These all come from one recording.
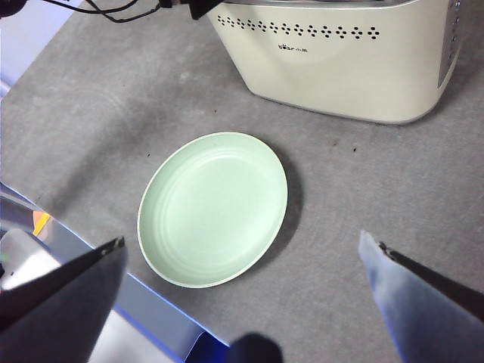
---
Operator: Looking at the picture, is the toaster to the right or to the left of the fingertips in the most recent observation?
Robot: Right.
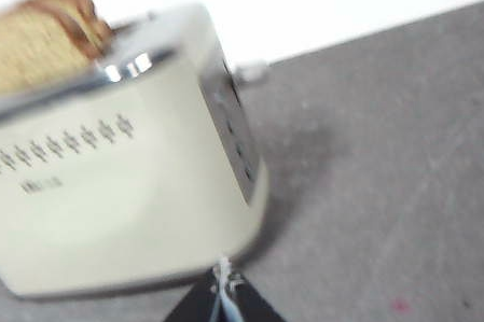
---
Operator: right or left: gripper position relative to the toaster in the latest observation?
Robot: Right.
